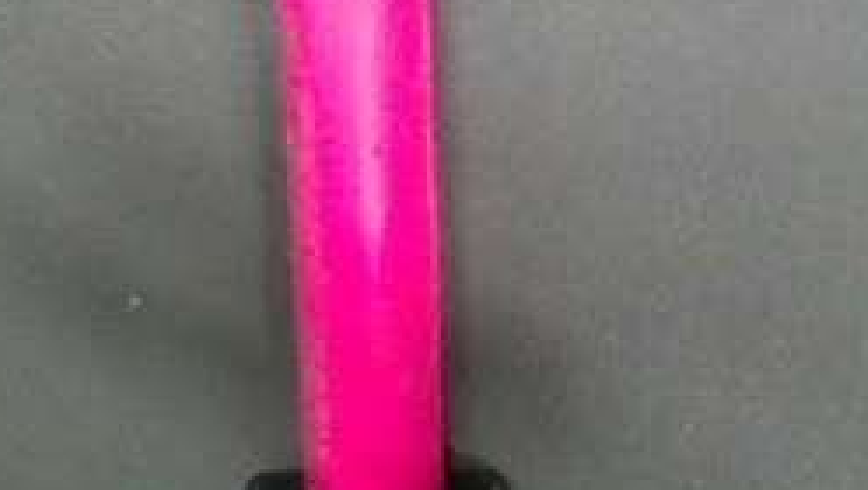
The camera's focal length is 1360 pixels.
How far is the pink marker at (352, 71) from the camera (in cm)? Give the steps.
Physical span ≈ 1.5 cm
Edge pixels: (283, 74), (437, 68)
Apparent span = sqrt((437 - 283)^2 + (74 - 68)^2) = 154 px
Distance = focal length * physical span / apparent span = 1360 * 1.5 / 154 = 13.2 cm
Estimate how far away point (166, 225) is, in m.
0.158
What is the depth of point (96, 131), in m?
0.155
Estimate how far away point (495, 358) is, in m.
0.159
